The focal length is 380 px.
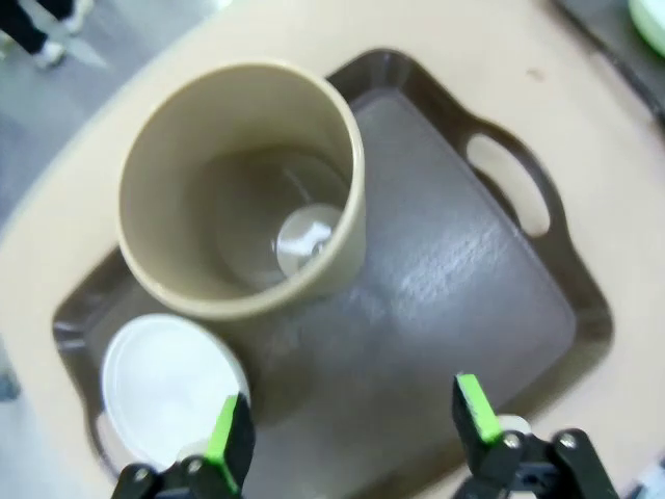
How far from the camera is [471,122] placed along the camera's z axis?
271mm

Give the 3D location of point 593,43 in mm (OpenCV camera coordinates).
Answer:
(266, -214, 264)

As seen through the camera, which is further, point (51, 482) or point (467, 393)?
point (51, 482)

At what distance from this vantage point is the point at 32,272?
27.3 cm

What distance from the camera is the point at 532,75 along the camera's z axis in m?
0.275

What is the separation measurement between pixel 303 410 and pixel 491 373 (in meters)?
0.141

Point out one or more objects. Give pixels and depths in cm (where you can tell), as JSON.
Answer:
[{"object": "brown cup", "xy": [244, 187]}, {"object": "white bowl", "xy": [166, 379], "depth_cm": 23.7}]

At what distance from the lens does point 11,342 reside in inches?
10.57

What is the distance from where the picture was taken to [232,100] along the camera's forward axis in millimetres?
142

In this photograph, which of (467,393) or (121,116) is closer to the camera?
(467,393)

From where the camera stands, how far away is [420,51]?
0.279m

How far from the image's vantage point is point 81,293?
0.267 metres

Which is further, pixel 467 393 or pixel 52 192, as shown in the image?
pixel 52 192

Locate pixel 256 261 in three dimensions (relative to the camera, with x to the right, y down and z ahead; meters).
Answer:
(-0.048, 0.003, 0.249)

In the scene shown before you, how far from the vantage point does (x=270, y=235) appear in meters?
0.253

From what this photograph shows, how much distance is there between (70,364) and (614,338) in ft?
1.546

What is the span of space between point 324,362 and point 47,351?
25.1 cm

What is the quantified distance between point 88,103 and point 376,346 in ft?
5.170
